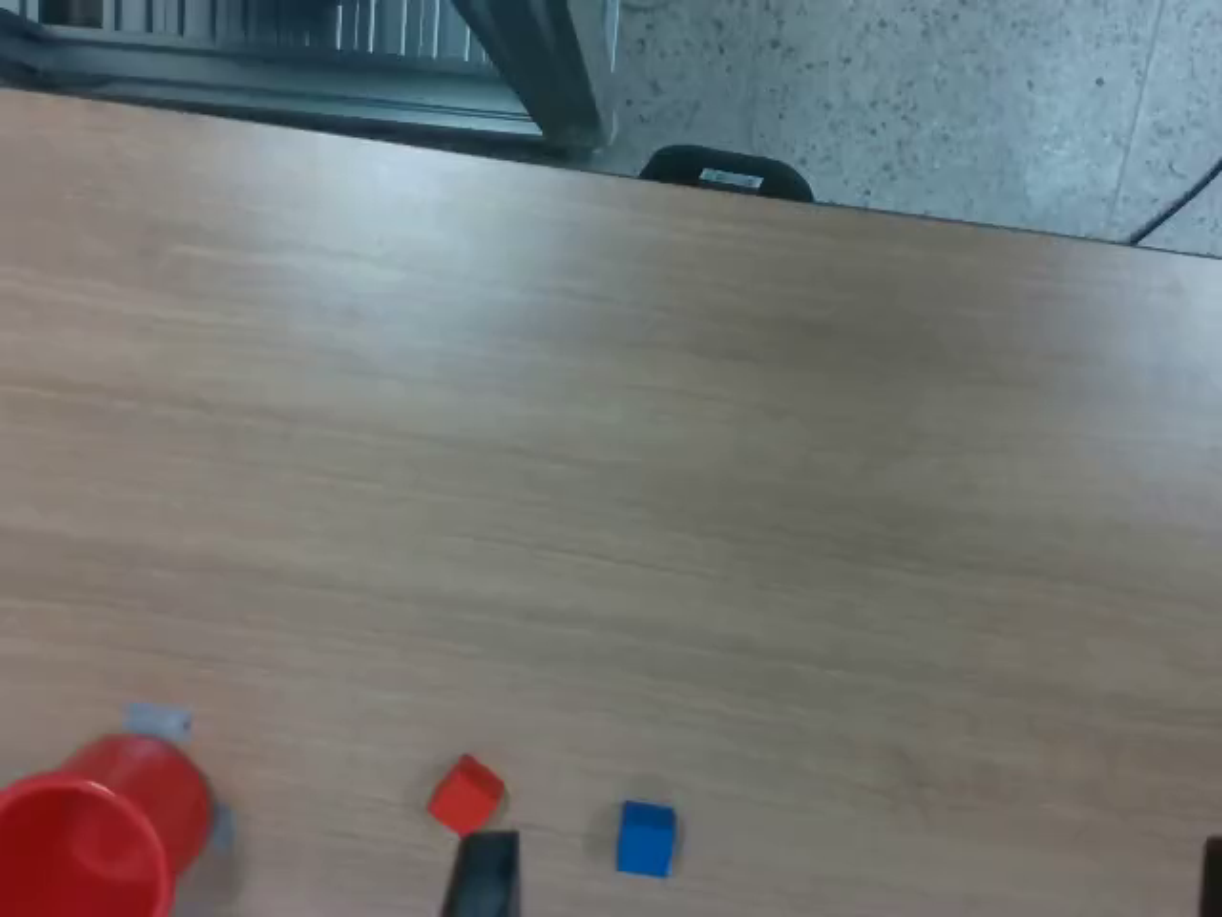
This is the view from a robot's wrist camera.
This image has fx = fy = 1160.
Seen from the camera, is the motion left or right when the hand shifts sideways from where the red cup is to where the tiny red cube @ (464, 801) is?
A: right
B: left
A
If the camera pans right, will the red cup drift toward the middle of the frame?
A: no
B: yes
A
